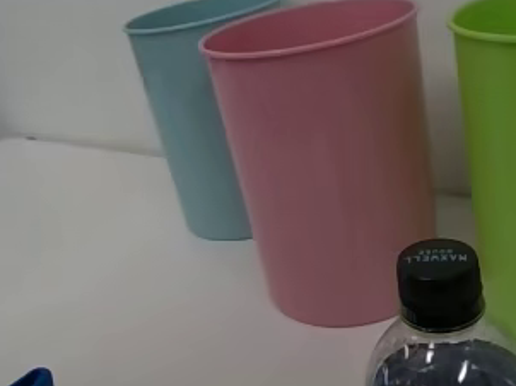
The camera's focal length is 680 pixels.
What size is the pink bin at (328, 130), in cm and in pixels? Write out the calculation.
True size ≈ 26.7 cm
Edge pixels: (304, 5), (362, 322)
Size in pixels = √((362 - 304)² + (322 - 5)²) = 322 px
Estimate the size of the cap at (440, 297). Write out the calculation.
True size ≈ 3.5 cm
Edge pixels: (435, 239), (444, 330)
Size in pixels = √((444 - 435)² + (330 - 239)²) = 91 px
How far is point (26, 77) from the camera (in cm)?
106.9
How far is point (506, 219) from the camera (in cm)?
41.8
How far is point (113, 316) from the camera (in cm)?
59.8
